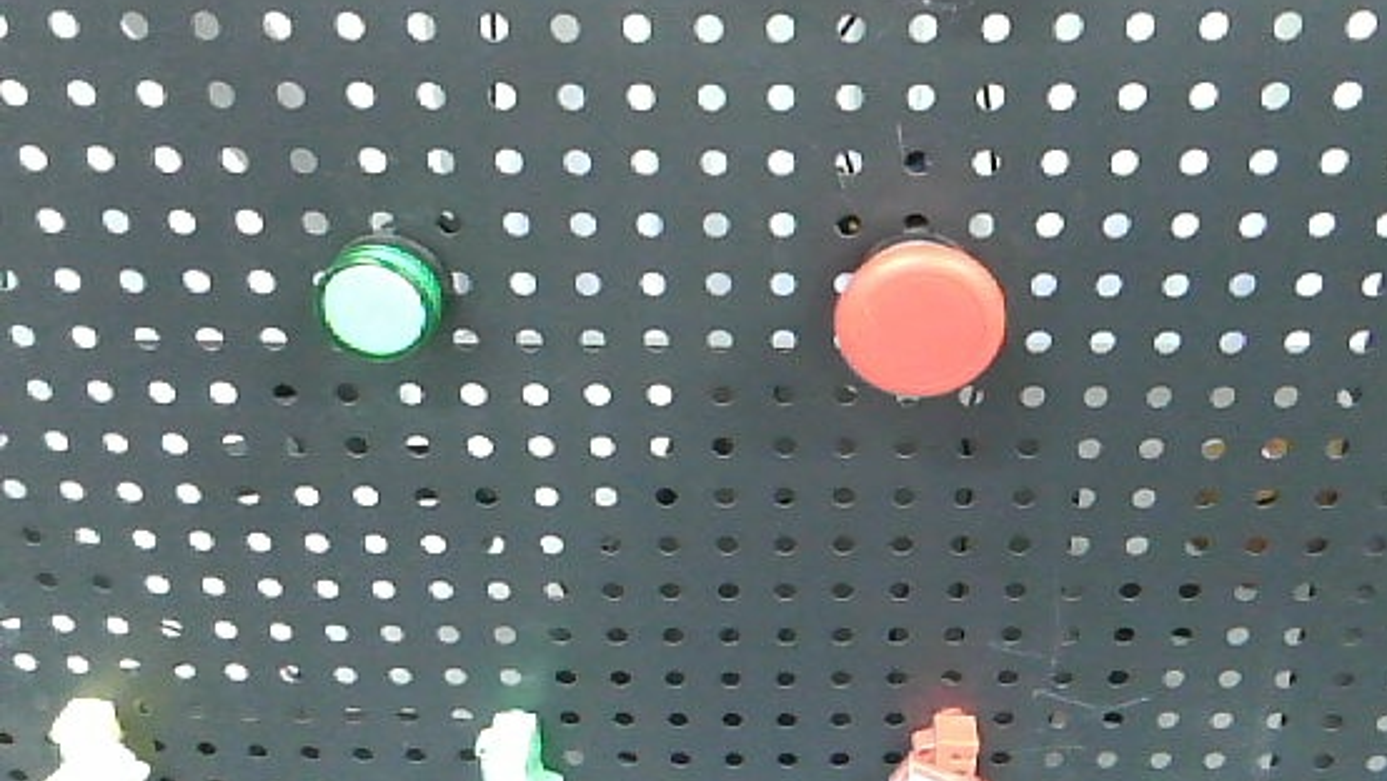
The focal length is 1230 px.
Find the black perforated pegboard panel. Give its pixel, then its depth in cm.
(1255, 546), 33.4 cm
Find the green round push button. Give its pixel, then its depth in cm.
(374, 299), 28.7 cm
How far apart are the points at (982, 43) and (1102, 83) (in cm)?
2.9
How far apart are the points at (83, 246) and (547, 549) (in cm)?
13.7
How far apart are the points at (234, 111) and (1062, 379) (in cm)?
20.7
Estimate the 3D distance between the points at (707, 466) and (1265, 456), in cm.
14.6
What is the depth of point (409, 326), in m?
0.290
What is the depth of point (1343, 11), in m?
0.269
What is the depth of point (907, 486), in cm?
32.3
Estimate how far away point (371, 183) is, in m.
0.290
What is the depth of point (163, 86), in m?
0.280
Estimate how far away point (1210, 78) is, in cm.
27.6
